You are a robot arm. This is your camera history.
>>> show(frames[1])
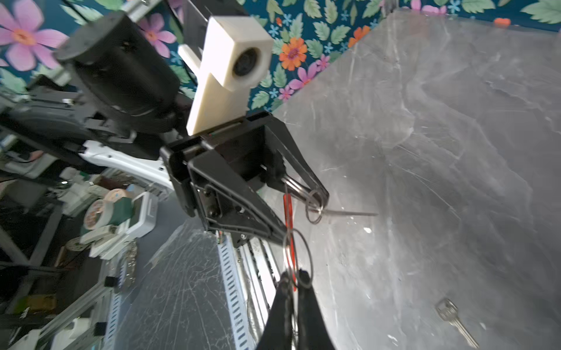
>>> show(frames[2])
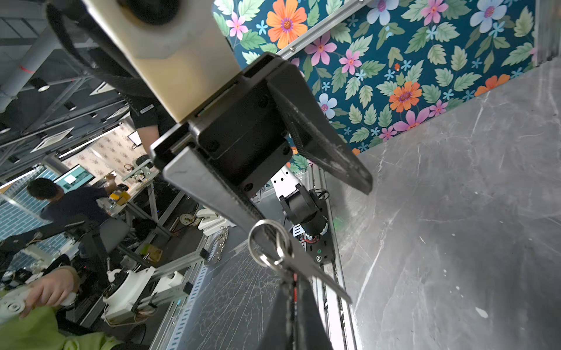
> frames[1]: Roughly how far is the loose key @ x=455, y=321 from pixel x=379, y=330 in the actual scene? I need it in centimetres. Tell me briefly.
It's about 10.1 centimetres.
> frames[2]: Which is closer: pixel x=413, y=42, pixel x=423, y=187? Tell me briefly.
Pixel x=423, y=187 is the nearer one.
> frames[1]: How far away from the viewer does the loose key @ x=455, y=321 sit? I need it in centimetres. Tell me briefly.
Roughly 26.5 centimetres from the viewpoint.
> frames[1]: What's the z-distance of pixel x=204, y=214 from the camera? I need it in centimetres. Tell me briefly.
15.0 centimetres, roughly.
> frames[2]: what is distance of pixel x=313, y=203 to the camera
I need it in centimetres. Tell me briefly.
Roughly 45.7 centimetres.
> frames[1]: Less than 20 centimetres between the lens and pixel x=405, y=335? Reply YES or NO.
NO.
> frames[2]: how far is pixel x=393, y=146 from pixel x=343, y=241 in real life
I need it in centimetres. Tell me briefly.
Estimated: 34.0 centimetres.
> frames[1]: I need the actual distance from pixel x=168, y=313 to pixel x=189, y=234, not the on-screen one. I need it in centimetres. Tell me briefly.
Just about 17.3 centimetres.
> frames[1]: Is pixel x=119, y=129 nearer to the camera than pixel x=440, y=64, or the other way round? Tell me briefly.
Pretty sure it's pixel x=119, y=129.
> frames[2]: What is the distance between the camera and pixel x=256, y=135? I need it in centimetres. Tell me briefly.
Looks like 13.6 centimetres.
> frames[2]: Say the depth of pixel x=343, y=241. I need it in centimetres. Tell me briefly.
Pixel x=343, y=241 sits about 47.8 centimetres away.
